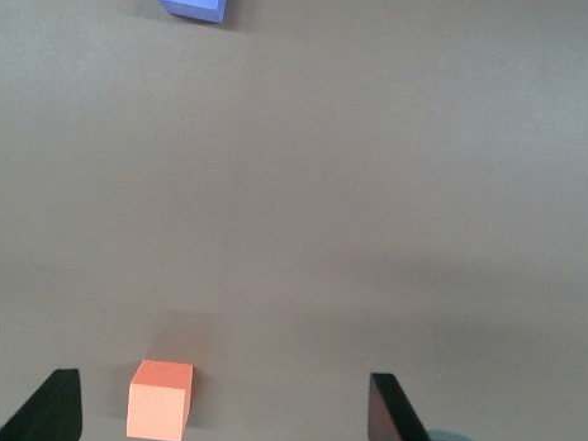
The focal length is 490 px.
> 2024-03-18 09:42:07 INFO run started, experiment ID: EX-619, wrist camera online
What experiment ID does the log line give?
The experiment ID is EX-619.
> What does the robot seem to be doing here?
Probably picking up or moving blocks
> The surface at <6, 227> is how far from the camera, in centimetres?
Approximately 53.3 centimeters
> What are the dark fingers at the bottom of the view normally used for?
Gripping and holding objects
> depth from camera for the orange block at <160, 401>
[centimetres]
Approximately 52.5 centimeters
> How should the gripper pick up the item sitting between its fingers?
Close gently on opposite sides
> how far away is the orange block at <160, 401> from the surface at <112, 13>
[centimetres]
Approximately 41.8 centimeters
